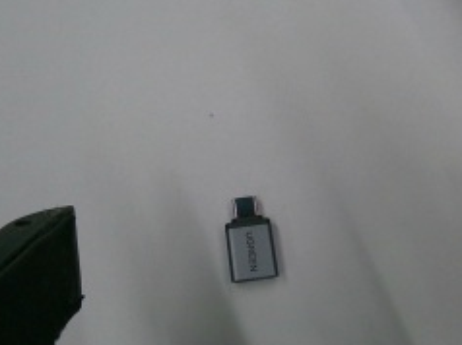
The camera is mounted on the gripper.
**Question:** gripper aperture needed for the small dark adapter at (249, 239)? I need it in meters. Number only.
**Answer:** 0.014

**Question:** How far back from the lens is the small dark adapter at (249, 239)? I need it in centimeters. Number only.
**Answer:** 13.4

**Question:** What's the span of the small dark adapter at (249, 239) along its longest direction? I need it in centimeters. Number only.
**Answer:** 2.7

